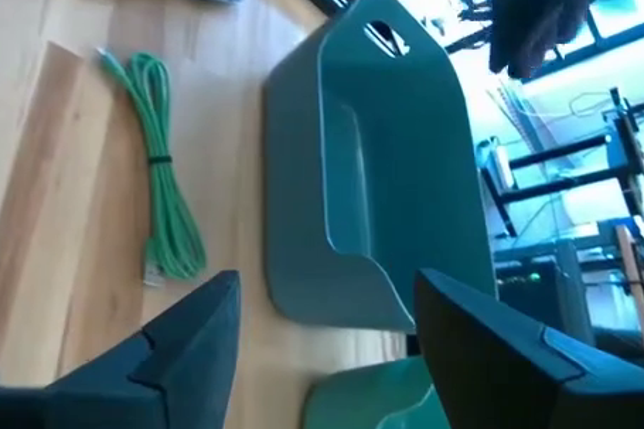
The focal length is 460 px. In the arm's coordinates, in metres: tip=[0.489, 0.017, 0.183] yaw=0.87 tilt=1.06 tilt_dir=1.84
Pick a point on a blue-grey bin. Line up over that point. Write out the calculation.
Blue-grey bin: pixel (374, 166)
Going straight down, the gripper lands at: (41, 358)
Error right in the image ≈ 0.294 m
Error up in the image ≈ 0.232 m
Image right, in the arm's axes = (cos(yaw), sin(yaw)) = (cos(0.87), sin(0.87)) = (0.645, 0.764)
Image up, in the arm's axes = (-sin(yaw), cos(yaw)) = (-0.764, 0.645)
Move = error right × image right + error up × image up = 0.294 × (0.645, 0.764) + 0.232 × (-0.764, 0.645) = (0.012, 0.374) m
Target = tip + move = (0.489, 0.017) + (0.012, 0.374) = (0.501, 0.391) m
Distance to move = √(0.012² + 0.374²) = 0.374 m
Lined up before the move (within 0.02 m)? 0.374 ≥ 0.02, so no
